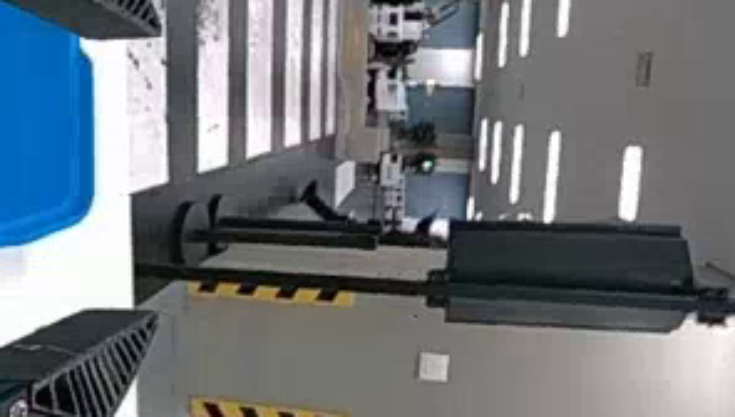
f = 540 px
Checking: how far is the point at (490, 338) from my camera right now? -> about 2416 mm
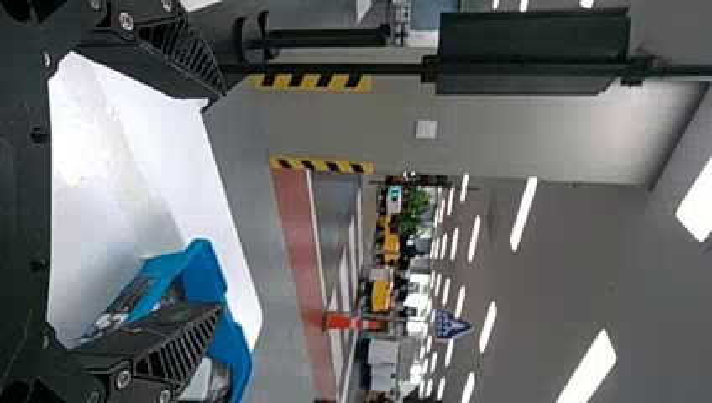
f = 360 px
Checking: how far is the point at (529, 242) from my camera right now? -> about 4311 mm
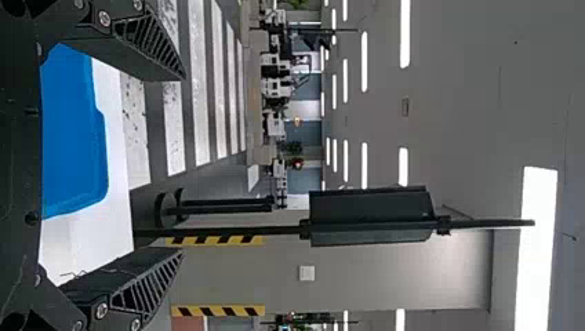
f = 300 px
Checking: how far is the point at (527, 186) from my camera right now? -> about 2028 mm
